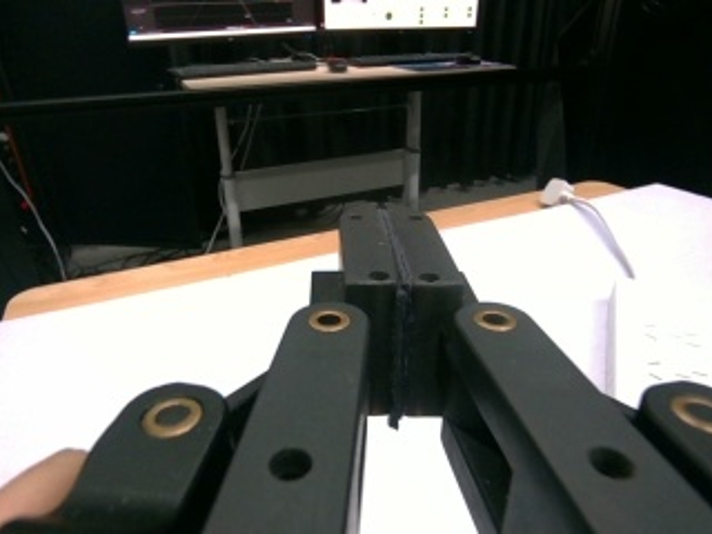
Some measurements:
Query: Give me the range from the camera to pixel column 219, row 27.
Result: About 156 cm.
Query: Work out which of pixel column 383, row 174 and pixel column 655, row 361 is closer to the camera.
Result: Pixel column 655, row 361.
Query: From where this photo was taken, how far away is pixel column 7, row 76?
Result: About 173 cm.
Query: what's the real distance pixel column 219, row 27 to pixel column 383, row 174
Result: About 85 cm.
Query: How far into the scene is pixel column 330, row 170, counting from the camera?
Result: About 199 cm.
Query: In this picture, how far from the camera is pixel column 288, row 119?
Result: About 213 cm.
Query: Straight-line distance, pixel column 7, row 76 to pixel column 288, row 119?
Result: About 105 cm.
